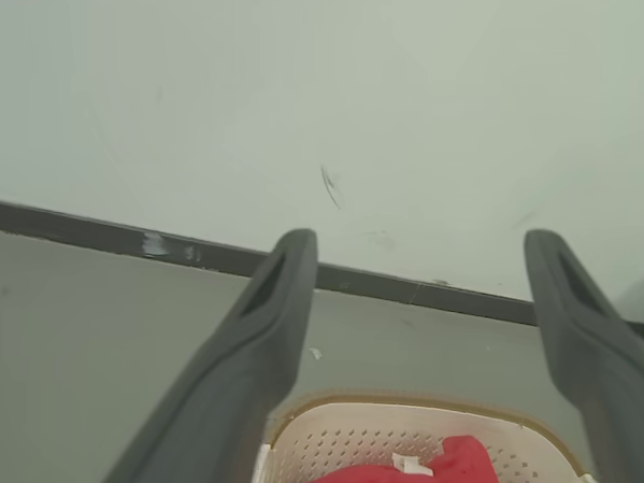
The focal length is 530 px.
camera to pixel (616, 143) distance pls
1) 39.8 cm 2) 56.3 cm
2
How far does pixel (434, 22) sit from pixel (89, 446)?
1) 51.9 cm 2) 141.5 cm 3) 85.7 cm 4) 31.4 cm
1
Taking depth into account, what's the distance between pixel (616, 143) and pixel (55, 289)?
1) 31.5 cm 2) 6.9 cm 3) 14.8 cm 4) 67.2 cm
4
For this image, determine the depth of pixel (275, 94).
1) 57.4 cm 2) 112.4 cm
1
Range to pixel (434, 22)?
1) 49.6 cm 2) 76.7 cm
1
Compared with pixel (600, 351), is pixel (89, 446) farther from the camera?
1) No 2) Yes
2
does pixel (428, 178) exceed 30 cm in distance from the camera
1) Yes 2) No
1
